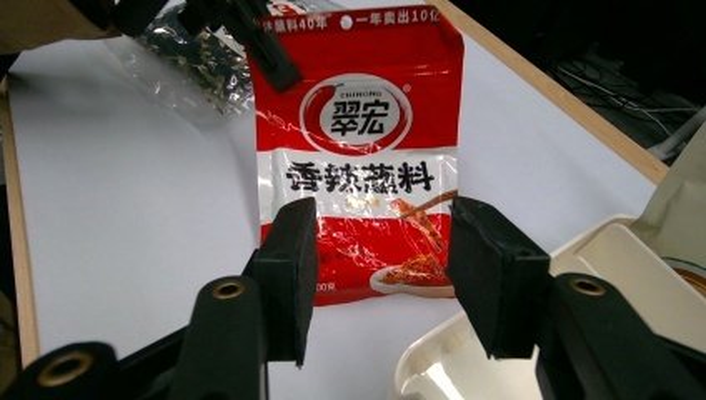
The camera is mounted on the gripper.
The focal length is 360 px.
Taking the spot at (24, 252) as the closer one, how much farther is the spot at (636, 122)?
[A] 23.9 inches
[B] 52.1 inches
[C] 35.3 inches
[B] 52.1 inches

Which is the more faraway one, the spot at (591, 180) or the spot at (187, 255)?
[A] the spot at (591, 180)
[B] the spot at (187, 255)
[A] the spot at (591, 180)

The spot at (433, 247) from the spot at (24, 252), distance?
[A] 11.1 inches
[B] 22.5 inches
[A] 11.1 inches

